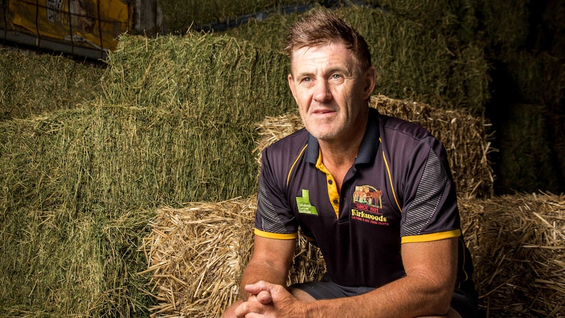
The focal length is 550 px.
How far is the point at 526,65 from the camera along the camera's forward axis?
195 inches

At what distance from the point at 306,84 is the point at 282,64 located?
5.23 ft

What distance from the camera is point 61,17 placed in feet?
14.8

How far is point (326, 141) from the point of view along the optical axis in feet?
6.59

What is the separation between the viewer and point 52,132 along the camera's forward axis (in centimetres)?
313

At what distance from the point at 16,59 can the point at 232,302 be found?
260 centimetres

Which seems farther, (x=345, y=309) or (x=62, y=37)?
(x=62, y=37)

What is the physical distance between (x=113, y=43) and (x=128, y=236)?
2.76m

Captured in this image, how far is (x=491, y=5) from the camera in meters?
4.80

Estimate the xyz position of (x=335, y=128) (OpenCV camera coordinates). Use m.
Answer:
(0.19, -0.11, 1.94)

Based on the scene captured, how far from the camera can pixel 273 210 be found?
6.97 feet

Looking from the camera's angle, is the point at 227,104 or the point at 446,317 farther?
the point at 227,104

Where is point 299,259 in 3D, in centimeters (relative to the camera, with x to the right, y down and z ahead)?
(8, 46, 252)

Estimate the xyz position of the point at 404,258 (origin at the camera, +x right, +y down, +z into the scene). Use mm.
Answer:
(396, 322, 1794)

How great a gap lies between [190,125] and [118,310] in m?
1.06

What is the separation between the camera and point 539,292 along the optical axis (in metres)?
2.61

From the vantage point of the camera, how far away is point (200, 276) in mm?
2463

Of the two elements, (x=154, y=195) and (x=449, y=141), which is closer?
(x=154, y=195)

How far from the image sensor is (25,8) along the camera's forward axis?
417cm

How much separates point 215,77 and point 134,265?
3.93 ft

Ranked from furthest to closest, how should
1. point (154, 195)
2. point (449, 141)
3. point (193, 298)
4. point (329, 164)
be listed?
point (449, 141) > point (154, 195) > point (193, 298) > point (329, 164)

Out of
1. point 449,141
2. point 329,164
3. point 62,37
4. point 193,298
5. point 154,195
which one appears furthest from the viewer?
point 62,37

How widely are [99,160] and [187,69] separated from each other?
0.73m
